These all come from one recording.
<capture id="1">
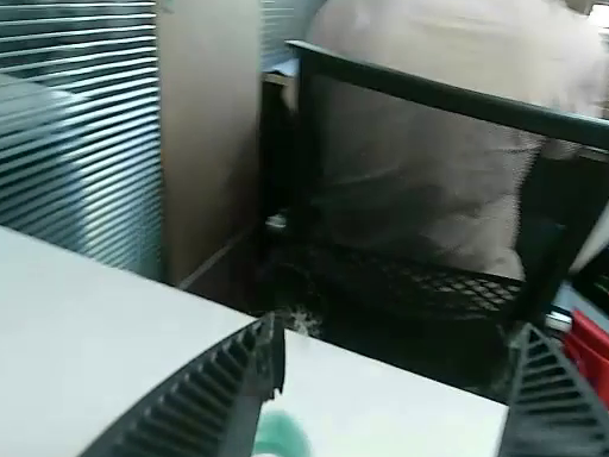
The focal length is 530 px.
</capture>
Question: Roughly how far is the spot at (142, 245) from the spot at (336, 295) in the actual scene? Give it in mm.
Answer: 591 millimetres

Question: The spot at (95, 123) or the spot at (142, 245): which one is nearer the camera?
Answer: The spot at (95, 123)

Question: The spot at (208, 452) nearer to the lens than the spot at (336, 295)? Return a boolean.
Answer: True

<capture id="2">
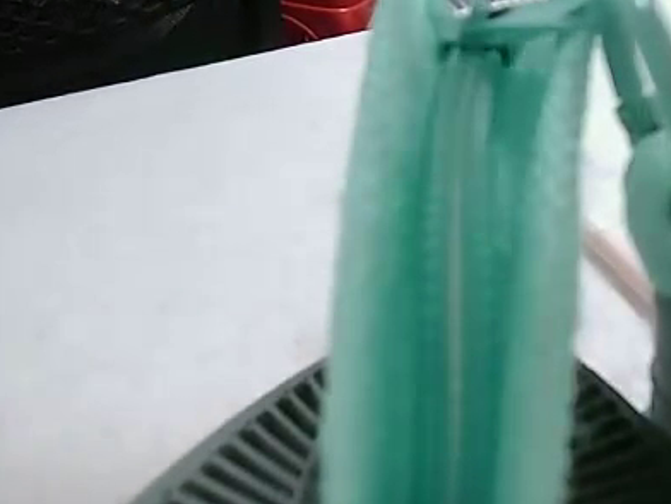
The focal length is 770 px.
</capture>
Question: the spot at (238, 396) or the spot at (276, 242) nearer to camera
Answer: The spot at (238, 396)

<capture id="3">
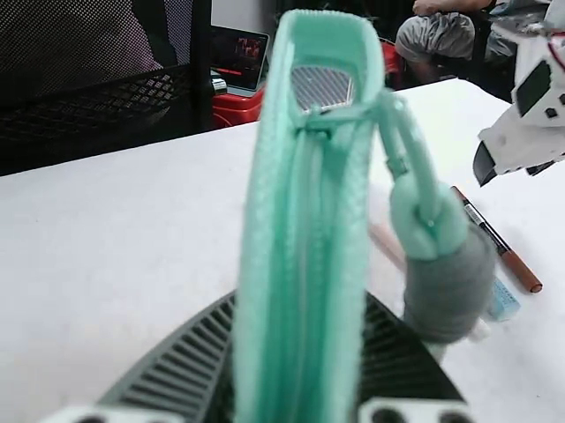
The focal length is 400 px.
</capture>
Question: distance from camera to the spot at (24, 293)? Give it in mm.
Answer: 315 millimetres

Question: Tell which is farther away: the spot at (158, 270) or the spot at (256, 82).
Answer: The spot at (256, 82)

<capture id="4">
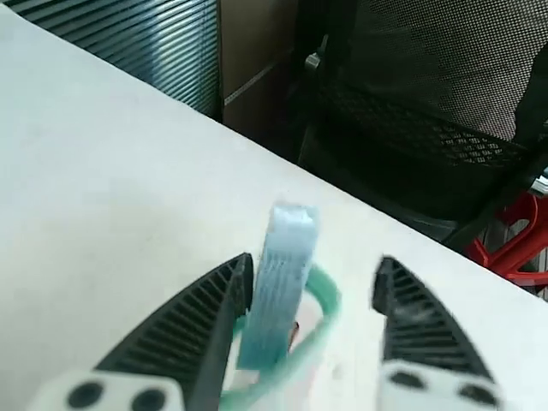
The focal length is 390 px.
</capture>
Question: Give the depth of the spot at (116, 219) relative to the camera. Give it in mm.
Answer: 384 millimetres

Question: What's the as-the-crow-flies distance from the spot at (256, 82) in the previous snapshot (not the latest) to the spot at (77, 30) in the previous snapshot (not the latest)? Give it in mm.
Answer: 733 millimetres

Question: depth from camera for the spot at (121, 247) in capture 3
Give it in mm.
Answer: 356 millimetres

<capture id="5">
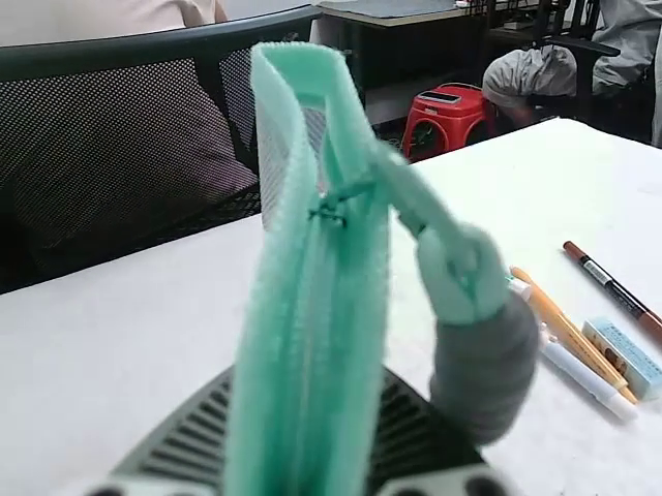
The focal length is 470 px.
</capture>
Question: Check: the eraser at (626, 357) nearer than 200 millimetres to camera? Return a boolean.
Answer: False

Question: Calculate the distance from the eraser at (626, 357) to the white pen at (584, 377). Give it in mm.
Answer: 32 millimetres

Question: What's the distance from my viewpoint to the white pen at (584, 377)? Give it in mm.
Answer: 295 millimetres

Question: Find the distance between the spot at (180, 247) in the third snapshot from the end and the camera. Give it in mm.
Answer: 357 millimetres

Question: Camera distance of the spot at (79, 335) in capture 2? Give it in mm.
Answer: 344 millimetres

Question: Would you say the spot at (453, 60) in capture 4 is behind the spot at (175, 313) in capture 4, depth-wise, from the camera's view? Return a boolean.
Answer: True

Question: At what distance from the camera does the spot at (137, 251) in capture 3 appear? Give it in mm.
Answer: 352 millimetres

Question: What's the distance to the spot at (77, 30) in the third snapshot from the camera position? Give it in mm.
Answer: 586 millimetres

